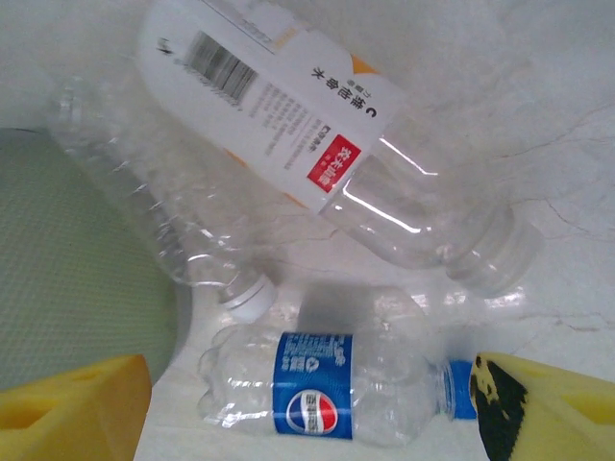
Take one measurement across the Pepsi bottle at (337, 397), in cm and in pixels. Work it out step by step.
True span ≈ 5.2 cm
Endpoints: (336, 436), (339, 334)
Span in pixels = √((339 - 336)² + (436 - 334)²) = 102 px
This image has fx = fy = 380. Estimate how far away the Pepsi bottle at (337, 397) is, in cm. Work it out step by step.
Depth = focal length × true span / span in pixels = 380 × 5.2 / 102 = 19.4 cm
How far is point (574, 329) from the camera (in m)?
0.201
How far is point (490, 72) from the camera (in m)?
0.174
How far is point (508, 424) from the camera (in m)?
0.077
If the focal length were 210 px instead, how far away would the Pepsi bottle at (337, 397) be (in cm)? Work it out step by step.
Depth = focal length × true span / span in pixels = 210 × 5.2 / 102 = 10.7 cm
